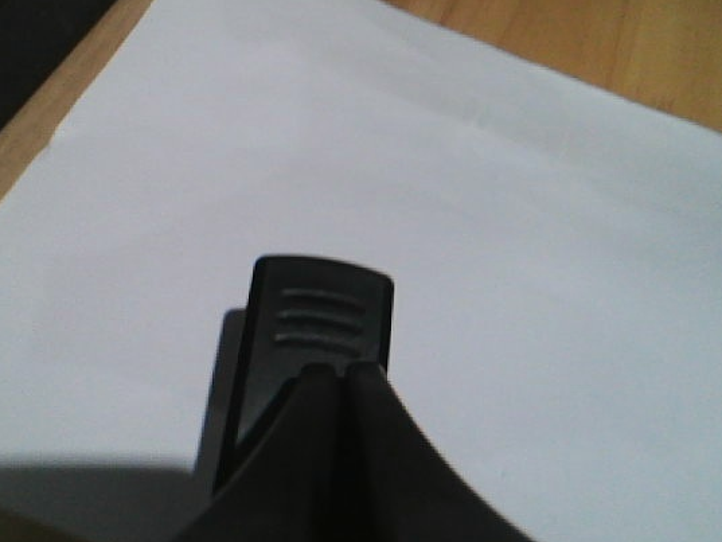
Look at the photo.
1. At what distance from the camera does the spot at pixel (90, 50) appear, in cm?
21.6 centimeters
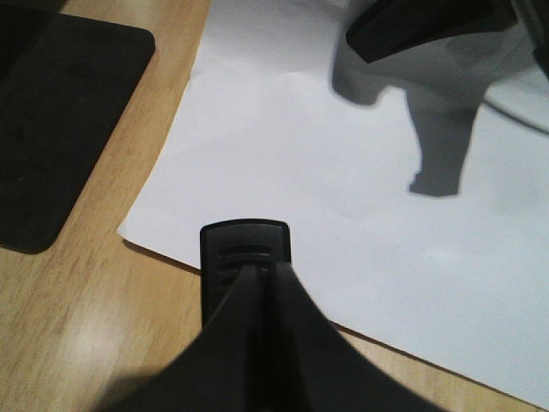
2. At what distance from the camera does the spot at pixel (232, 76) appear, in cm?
28.9 centimeters
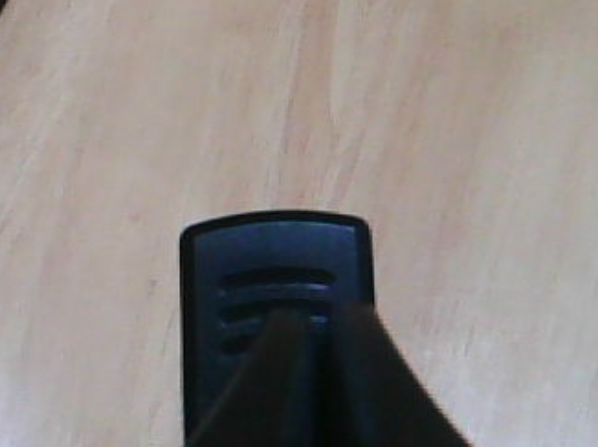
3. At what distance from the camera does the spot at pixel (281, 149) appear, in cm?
25.4 centimeters
